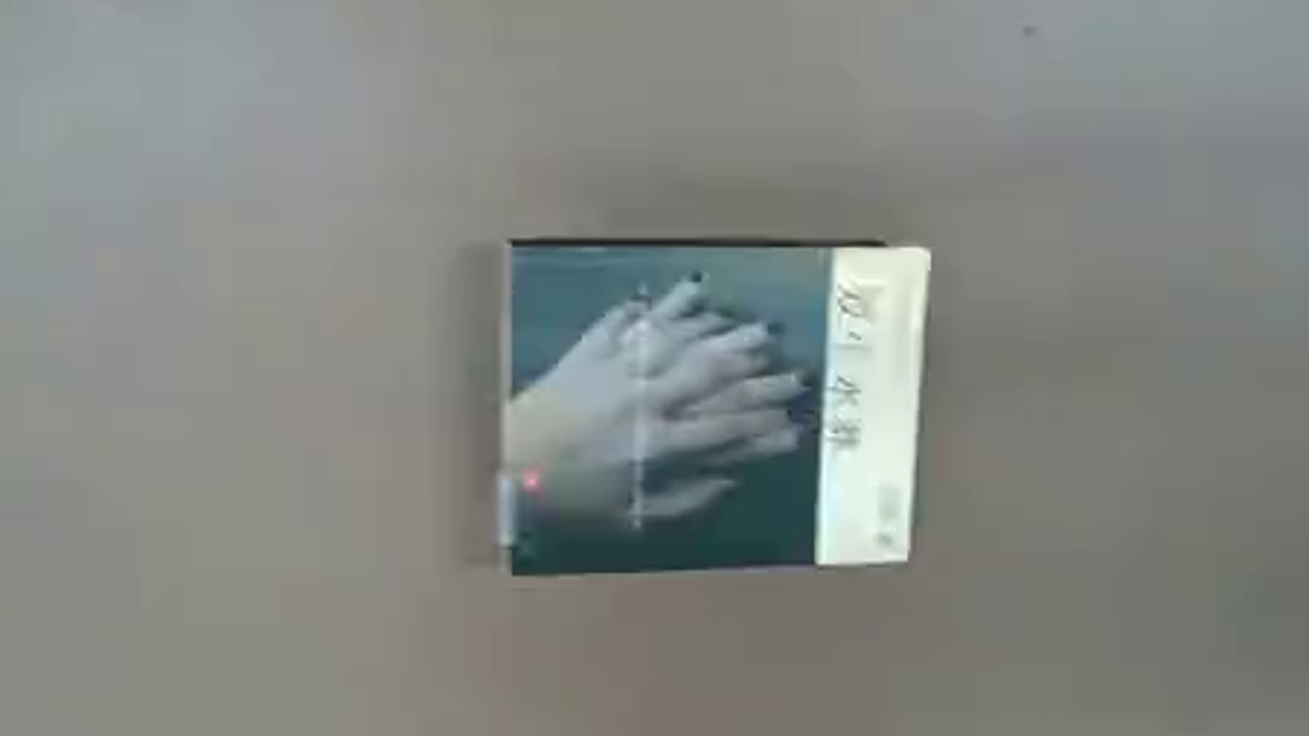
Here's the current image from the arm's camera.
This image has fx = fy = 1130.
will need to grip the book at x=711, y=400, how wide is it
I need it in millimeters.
approx. 209 millimeters

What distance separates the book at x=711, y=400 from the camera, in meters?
approx. 0.556 meters

